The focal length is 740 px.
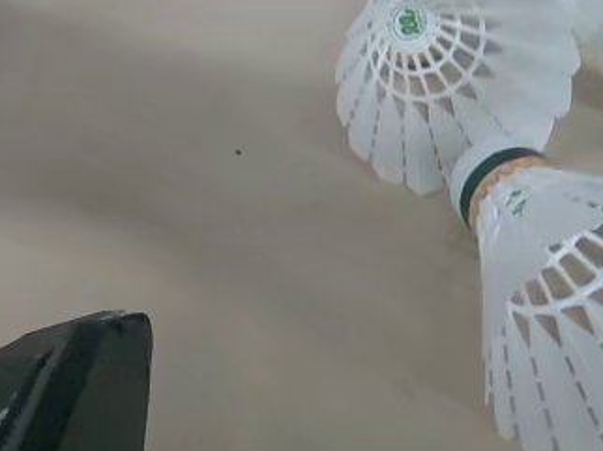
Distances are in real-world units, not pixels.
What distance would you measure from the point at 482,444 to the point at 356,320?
0.044 m

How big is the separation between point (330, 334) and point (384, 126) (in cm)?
7.0

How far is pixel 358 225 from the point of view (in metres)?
0.206

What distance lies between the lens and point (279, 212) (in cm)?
21.3

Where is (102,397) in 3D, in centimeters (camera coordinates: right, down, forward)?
(-2.1, 1.8, 7.7)

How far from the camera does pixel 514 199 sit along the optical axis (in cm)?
17.4

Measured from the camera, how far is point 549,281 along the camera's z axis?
154mm

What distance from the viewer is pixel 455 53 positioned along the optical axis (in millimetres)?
214

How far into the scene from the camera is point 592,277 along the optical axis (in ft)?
0.498

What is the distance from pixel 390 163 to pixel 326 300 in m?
0.052

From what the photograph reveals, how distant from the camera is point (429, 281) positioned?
0.189 m

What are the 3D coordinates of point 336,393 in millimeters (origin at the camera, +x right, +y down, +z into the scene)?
(8, 39, 168)

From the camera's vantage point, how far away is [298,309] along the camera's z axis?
18.7 cm

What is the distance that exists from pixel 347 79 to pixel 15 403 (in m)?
0.177

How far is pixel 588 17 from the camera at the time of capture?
237 millimetres

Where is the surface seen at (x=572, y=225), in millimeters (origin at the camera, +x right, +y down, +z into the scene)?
(59, 0, 158)

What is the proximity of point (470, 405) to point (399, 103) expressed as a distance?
0.096m
